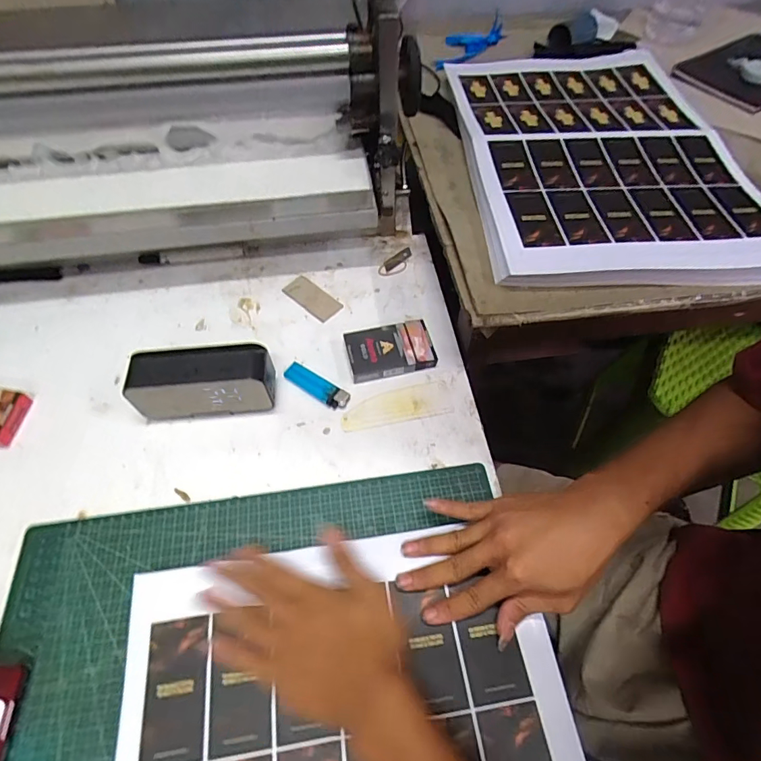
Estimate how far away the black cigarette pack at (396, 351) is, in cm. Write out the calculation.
Endpoints: (348, 359), (431, 342)
True size ≈ 10.0 cm
Size in pixels = √((431 - 348)² + (359 - 342)²) = 85 px
Focal length ≈ 440 px
Distance from the camera = focal length · true size / size in pixels = 440 · 10.0 / 85 = 51.8 cm
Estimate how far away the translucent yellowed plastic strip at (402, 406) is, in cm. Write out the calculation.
Endpoints: (341, 419), (450, 396)
True size ≈ 12.1 cm
Size in pixels = √((450 - 341)² + (419 - 396)²) = 111 px
Distance from the camera = focal length · true size / size in pixels = 440 · 12.1 / 111 = 48.0 cm
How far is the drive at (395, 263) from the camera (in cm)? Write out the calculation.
Endpoints: (378, 274), (411, 252)
True size ≈ 5.4 cm
Size in pixels = √((411 - 378)² + (274 - 252)²) = 40 px
Distance from the camera = focal length · true size / size in pixels = 440 · 5.4 / 40 = 59.4 cm
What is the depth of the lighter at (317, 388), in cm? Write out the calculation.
Endpoints: (286, 369), (347, 405)
True size ≈ 8.0 cm
Size in pixels = √((347 - 286)² + (405 - 369)²) = 71 px
Distance from the camera = focal length · true size / size in pixels = 440 · 8.0 / 71 = 49.6 cm
